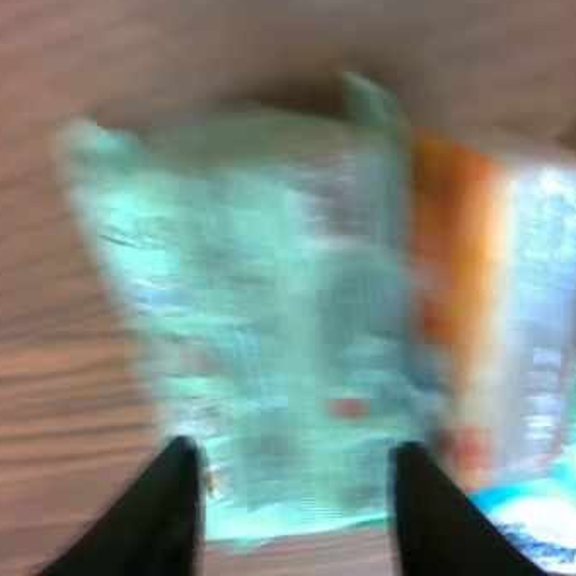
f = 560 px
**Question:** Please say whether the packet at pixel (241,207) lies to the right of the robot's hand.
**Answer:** No

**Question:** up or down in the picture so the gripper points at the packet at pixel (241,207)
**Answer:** Up

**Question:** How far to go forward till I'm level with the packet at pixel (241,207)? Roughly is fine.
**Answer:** 40 mm

